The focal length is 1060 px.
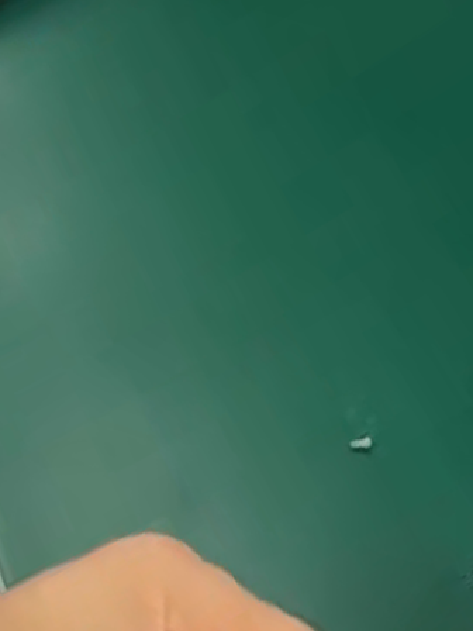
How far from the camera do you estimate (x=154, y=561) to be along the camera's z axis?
229mm

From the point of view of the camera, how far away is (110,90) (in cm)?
49.1

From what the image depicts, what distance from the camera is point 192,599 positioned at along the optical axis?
22.5cm

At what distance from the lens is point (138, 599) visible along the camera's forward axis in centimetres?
22.1

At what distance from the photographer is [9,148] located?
1.574 feet

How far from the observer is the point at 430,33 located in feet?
1.749

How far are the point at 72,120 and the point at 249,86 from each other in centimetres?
9.0

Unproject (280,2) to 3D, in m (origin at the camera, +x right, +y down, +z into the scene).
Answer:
(0.023, -0.159, 0.526)

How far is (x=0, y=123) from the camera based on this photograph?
0.478 m

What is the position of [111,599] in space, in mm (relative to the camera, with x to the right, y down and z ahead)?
(-25, 56, 219)

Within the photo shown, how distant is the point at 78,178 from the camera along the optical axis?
49.2 cm

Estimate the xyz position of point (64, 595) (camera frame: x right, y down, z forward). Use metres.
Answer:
(-0.035, 0.055, 0.219)

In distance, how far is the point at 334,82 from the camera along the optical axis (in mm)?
520
